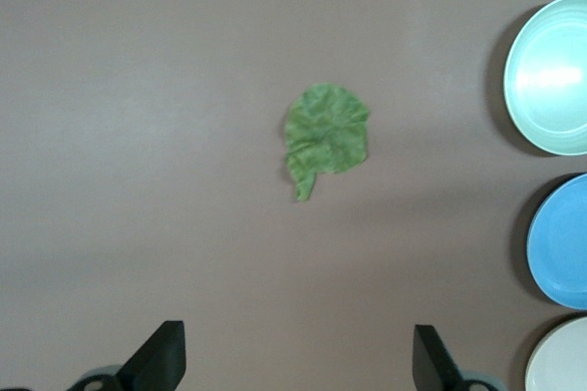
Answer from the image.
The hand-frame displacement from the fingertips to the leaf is 1 centimetre to the right, 10 centimetres up and 34 centimetres forward.
